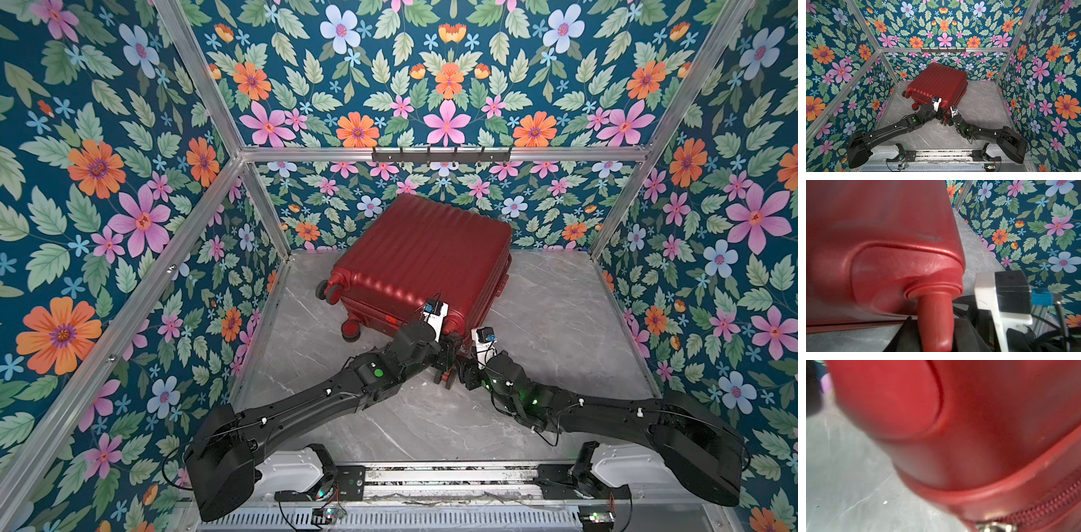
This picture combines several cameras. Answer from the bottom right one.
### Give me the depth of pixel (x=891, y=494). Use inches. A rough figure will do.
about 12 in

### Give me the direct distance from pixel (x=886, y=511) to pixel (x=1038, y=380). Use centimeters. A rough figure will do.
about 28 cm

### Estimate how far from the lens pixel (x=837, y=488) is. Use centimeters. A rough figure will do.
about 36 cm

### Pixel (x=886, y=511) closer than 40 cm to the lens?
yes

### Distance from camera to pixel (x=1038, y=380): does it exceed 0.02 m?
yes

